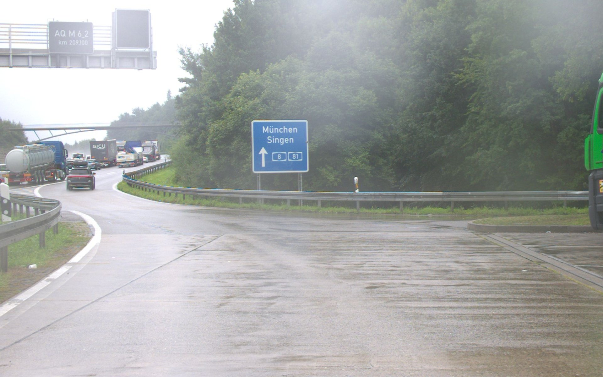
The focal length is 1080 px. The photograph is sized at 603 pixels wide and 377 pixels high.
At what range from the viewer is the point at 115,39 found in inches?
1719

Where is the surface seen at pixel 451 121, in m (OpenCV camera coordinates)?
(8.46, -3.50, 59.98)

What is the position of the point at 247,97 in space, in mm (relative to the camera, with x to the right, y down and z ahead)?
(-2592, -4286, 53399)

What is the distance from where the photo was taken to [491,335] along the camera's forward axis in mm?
9880

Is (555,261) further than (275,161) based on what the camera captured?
No

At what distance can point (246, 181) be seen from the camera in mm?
53488

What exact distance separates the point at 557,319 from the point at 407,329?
5.49 ft

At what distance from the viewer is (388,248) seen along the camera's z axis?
65.4 ft

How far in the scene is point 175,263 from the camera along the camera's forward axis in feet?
55.2

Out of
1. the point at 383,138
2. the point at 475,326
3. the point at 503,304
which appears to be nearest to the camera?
the point at 475,326

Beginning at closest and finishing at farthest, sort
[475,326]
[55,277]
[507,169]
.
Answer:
[475,326]
[55,277]
[507,169]

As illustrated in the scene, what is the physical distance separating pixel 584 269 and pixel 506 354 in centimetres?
799

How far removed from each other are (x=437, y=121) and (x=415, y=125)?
1.81 meters

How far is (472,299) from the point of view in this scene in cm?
1218

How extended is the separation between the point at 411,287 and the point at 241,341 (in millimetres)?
4704

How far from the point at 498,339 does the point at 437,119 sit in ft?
183

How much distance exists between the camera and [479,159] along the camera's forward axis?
57.6 metres

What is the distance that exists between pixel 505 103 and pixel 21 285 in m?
41.8

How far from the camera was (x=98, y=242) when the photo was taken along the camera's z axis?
21400 millimetres

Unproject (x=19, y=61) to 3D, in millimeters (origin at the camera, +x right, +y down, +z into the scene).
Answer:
(-11130, -4852, 42749)

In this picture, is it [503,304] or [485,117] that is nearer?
[503,304]

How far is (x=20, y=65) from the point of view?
42792 mm

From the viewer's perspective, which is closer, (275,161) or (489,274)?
(489,274)
